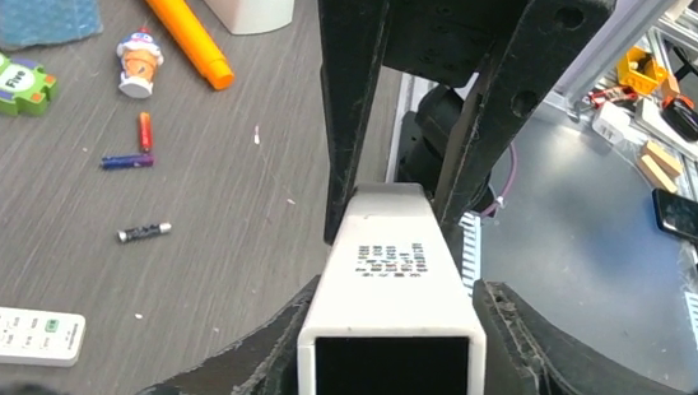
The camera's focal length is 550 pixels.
Please report the distance between the lens and the spot at pixel <275, 55>. Use cm.
70.9 centimeters
For the spot at pixel <9, 57> and the spot at pixel <511, 189>, whose distance to the camera is larger?
the spot at pixel <511, 189>
how far is it the spot at pixel <511, 189> to the spot at pixel <9, 57>
Use cm.
57.3 centimeters
